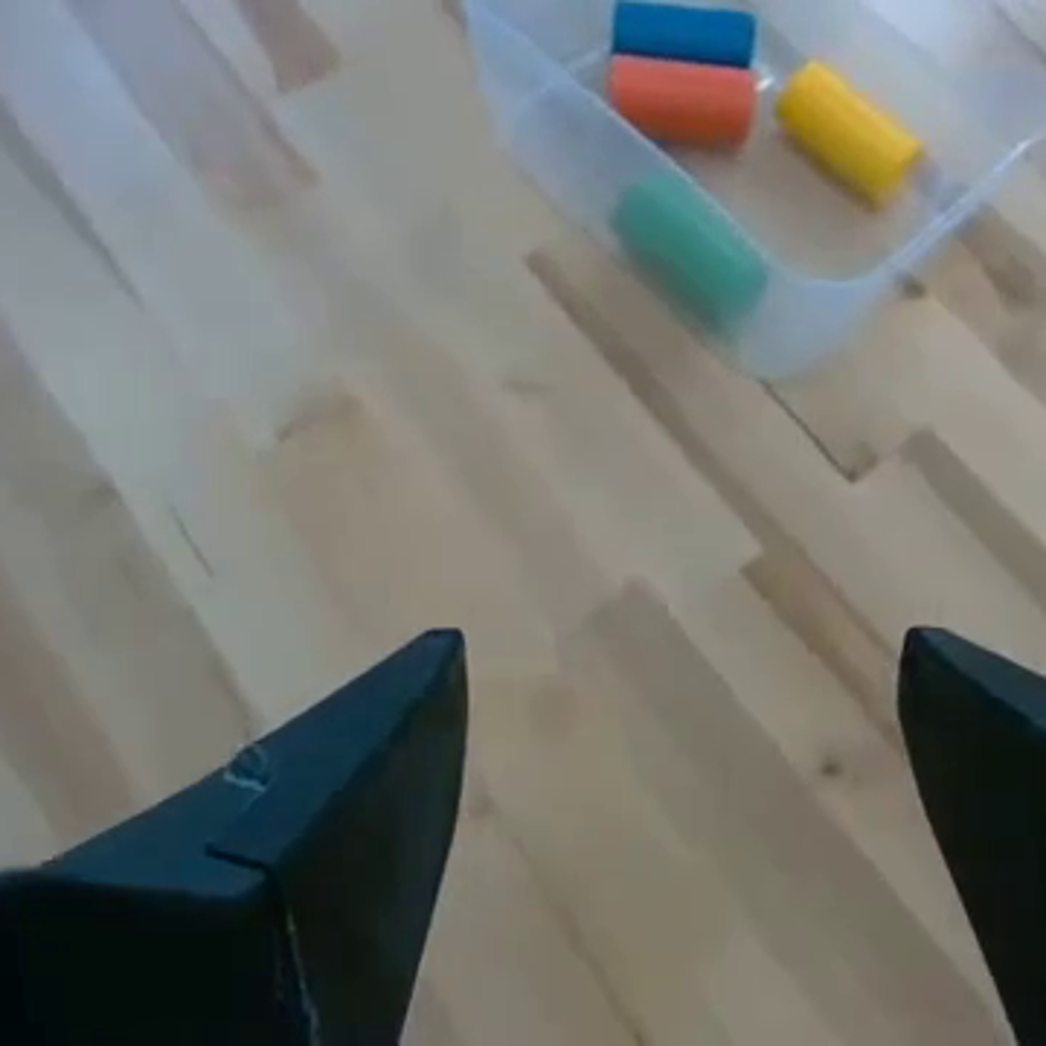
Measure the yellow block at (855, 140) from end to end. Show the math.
Actual size ≈ 6.2 cm
Edges: (789, 87), (905, 180)
Size in the image = √((905 − 789)² + (180 − 87)²) = 149 px
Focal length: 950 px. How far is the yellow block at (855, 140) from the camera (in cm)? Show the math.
Depth = focal length × actual size ÷ size in the image = 950 × 6.2 ÷ 149 = 39.5 cm
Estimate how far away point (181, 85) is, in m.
0.407
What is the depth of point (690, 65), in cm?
39.1
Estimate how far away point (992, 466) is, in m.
0.377
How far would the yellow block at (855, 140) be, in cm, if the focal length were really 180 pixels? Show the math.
Depth = focal length × actual size ÷ size in the image = 180 × 6.2 ÷ 149 = 7.5 cm
